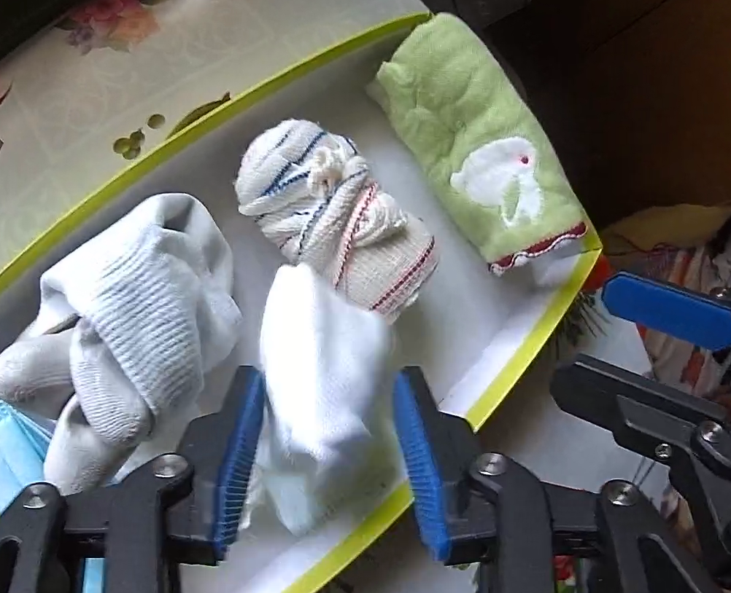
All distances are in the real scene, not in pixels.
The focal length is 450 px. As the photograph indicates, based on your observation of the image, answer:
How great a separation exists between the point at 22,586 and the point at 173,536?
0.029 meters

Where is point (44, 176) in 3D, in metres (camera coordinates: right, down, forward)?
(-0.132, -0.048, 0.146)

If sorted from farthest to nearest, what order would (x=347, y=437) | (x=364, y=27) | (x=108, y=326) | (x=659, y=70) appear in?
(x=659, y=70) > (x=364, y=27) > (x=347, y=437) > (x=108, y=326)

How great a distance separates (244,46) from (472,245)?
0.485 ft

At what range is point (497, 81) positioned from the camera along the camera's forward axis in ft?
0.547

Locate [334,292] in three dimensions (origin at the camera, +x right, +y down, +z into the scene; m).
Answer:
(-0.010, -0.001, 0.144)

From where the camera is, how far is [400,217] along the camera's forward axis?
15.6 centimetres

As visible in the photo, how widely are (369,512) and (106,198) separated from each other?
15.2 cm

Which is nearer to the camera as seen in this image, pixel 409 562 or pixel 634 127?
pixel 409 562

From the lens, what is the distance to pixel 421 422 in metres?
0.101

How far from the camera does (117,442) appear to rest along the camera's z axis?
98 mm

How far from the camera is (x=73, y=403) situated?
94 mm

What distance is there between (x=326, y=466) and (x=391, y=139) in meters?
0.150

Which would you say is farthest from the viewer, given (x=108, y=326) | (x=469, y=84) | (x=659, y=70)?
(x=659, y=70)

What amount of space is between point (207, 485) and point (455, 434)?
5.3cm

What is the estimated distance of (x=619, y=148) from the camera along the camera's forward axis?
0.810m

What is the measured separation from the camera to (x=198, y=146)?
0.150 m

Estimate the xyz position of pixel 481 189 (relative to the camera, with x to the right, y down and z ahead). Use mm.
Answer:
(50, -45, 184)

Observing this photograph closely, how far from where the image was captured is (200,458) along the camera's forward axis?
82 millimetres

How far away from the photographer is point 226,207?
172mm

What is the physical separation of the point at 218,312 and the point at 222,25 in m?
0.149

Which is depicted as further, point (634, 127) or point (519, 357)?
point (634, 127)

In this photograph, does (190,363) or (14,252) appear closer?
(190,363)
